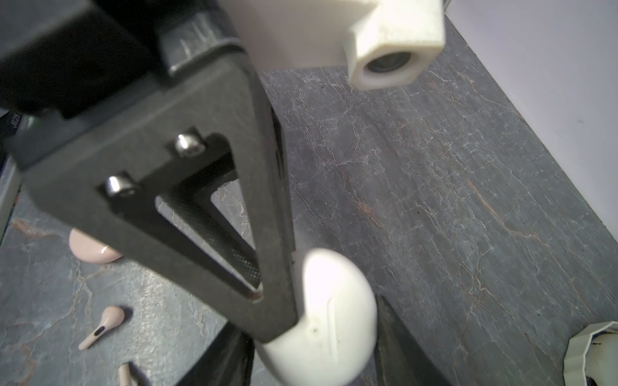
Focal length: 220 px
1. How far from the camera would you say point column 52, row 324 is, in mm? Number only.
172
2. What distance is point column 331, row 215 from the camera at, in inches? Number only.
9.9
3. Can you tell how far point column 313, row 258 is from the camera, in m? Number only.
0.082
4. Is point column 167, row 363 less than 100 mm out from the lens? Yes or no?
No.
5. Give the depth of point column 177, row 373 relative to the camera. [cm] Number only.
17.2
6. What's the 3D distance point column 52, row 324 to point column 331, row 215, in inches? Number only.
9.9
